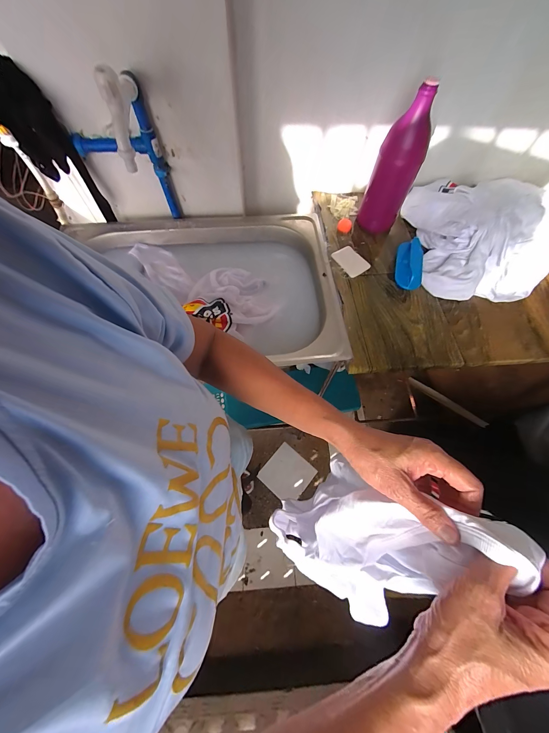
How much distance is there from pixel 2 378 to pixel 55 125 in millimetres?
618

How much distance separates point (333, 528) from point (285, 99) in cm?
76.7

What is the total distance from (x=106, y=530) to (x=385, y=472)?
218 millimetres

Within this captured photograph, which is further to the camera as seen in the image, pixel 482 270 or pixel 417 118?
pixel 482 270

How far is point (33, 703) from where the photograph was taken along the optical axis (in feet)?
0.329

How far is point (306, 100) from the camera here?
1.725 ft

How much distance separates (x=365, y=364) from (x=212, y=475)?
1.167 ft

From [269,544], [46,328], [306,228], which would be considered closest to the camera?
[46,328]

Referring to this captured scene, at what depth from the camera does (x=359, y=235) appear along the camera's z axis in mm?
626

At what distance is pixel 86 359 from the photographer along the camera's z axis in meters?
0.157

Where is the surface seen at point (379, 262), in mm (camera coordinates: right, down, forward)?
(235, -233, 596)

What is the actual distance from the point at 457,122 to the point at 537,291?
1.477ft

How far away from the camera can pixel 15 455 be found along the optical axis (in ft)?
0.375

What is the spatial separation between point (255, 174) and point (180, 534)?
2.712 feet

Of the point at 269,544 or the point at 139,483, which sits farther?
the point at 269,544

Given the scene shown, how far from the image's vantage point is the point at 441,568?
232mm

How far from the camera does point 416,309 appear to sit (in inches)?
21.28

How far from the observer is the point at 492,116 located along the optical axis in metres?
0.642

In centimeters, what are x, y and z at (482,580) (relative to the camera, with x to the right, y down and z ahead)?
(14.7, 15.1, 18.7)

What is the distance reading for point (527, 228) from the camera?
21.63 inches

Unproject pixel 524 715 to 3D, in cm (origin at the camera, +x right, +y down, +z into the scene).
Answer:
(26.6, 37.0, 28.2)

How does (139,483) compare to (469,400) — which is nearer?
(139,483)

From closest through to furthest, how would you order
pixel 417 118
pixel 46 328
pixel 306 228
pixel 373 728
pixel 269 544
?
pixel 46 328 → pixel 373 728 → pixel 417 118 → pixel 306 228 → pixel 269 544
